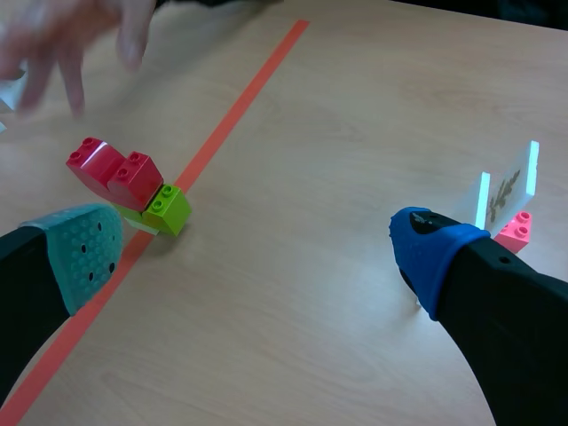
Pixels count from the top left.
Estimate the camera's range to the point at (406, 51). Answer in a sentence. The camera sees the point at (406, 51) at a depth of 48.0 centimetres.
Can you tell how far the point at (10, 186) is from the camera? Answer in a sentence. The point at (10, 186) has a depth from the camera of 40.3 centimetres.
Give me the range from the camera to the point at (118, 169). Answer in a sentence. The camera is separated from the point at (118, 169) by 28.5 centimetres.
